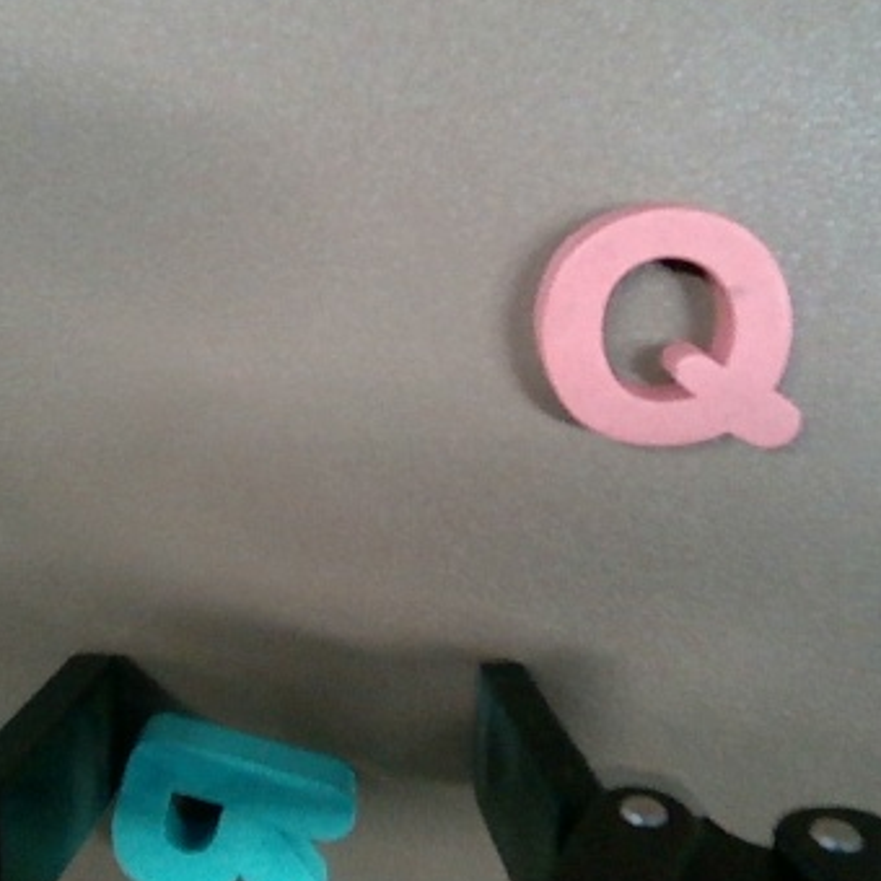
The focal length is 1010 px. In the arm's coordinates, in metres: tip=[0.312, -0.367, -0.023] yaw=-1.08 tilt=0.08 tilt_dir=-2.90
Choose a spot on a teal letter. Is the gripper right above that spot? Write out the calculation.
Teal letter: pixel (226, 822)
Going straight down, the gripper lands at: (297, 727)
Gap right in the image: about -0.009 m
Gap up in the image: about -0.001 m
Image right, in the arm's axes = (cos(yaw), sin(yaw)) = (cos(-1.08), sin(-1.08)) = (0.471, -0.882)
Image up, in the arm's axes = (-sin(yaw), cos(yaw)) = (0.882, 0.471)
Move = gap right * image right + gap up * image up = -0.009 * (0.471, -0.882) + (-0.001) * (0.882, 0.471) = (-0.005, 0.007) m
Target = tip + move = (0.312, -0.367) + (-0.005, 0.007) = (0.307, -0.360) m
Length of the move = sqrt((-0.005)^2 + 0.007^2) = 0.009 m
Lined up (within 0.02 m)? 0.009 < 0.02, so yes
